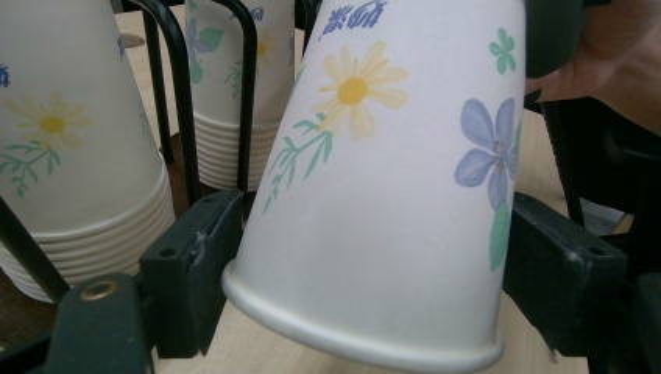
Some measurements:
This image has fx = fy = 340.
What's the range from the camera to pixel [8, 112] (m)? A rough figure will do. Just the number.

0.10

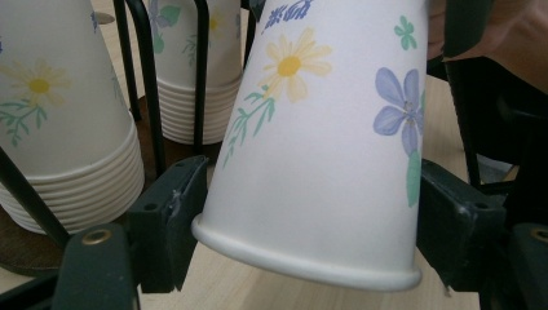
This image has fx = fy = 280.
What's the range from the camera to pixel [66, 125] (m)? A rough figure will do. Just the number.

0.12

